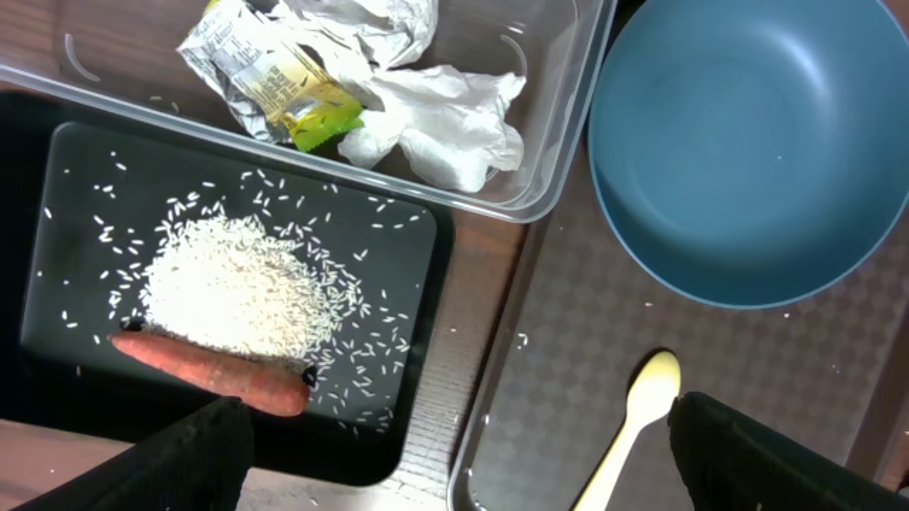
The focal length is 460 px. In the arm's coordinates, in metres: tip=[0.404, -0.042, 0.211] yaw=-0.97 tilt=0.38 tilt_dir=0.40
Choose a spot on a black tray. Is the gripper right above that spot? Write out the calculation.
Black tray: at (111, 399)
Going straight down, the gripper lands at: (430, 279)
Gap right in the picture ≈ -0.213 m
Gap up in the picture ≈ -0.082 m
Picture right, in the arm's axes = (cos(yaw), sin(yaw)) = (cos(-0.97), sin(-0.97)) = (0.565, -0.825)
Picture up, in the arm's axes = (-sin(yaw), cos(yaw)) = (0.825, 0.565)
Move = gap right · picture right + gap up · picture up = -0.213 · (0.565, -0.825) + (-0.082) · (0.825, 0.565) = (-0.188, 0.129) m
Target = tip + move = (0.404, -0.042) + (-0.188, 0.129) = (0.216, 0.087) m
Length of the move = √((-0.188)² + 0.129²) = 0.228 m
Lined up (within 0.02 m)? 0.228 ≥ 0.02, so no
